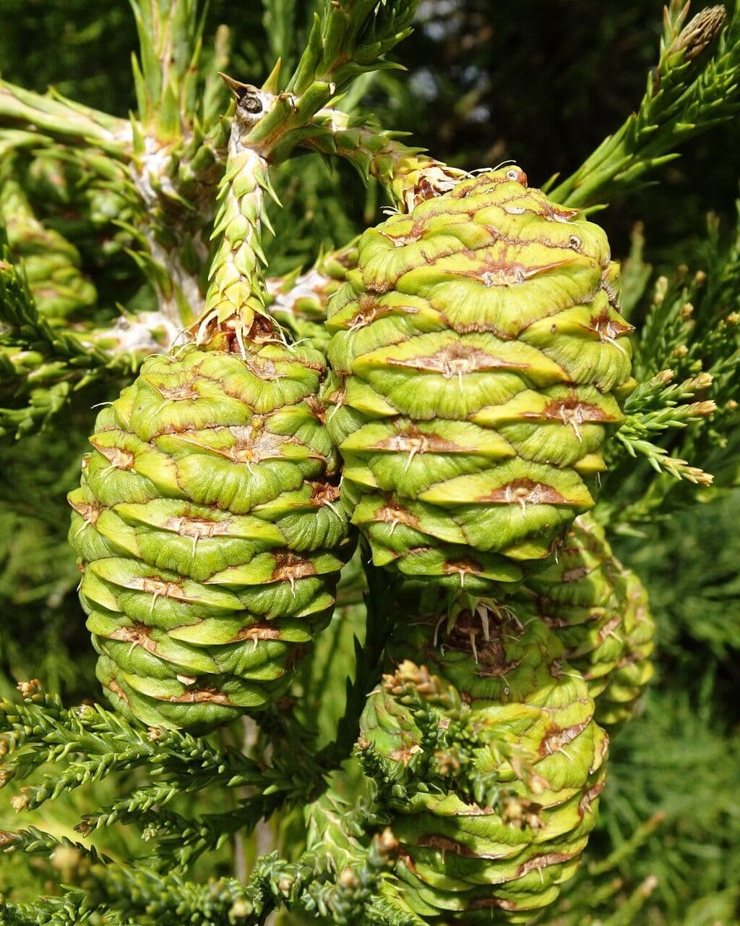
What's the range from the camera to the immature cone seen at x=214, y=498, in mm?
It's 165 mm away.
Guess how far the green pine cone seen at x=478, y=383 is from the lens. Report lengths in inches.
6.2 in or so.
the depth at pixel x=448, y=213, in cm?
Roughly 16.6 cm.
